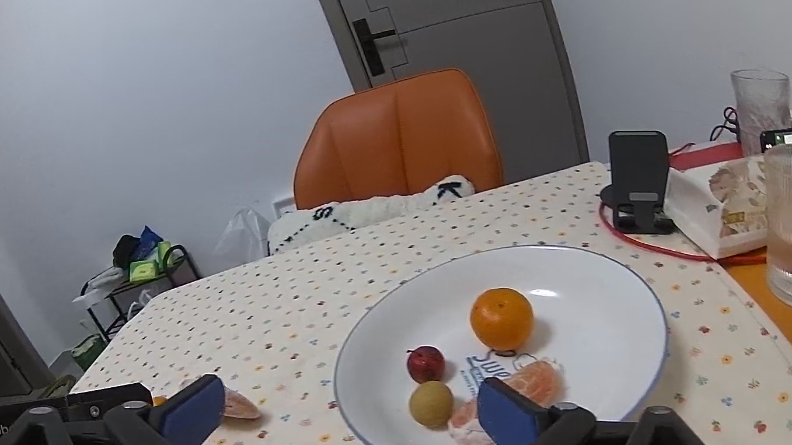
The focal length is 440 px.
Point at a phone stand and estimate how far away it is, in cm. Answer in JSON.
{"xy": [637, 184], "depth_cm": 34.9}
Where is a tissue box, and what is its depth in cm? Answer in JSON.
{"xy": [716, 213], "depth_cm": 24.0}
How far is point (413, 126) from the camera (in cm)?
83.8
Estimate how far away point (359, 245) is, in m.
0.550
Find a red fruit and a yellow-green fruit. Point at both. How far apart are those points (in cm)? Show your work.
Red fruit: at (425, 364), depth ~ 27.2 cm
Yellow-green fruit: at (431, 403), depth ~ 23.7 cm
Gap in the image plane ~ 1.6 cm
Depth gap = 27.2 - 23.7 = 3.5 cm
Straight-line distance = sqrt(gap in the image plane**2 + depth gap**2) = sqrt(1.6**2 + 3.5**2) = 3.8 cm
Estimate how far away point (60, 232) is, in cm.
204.3
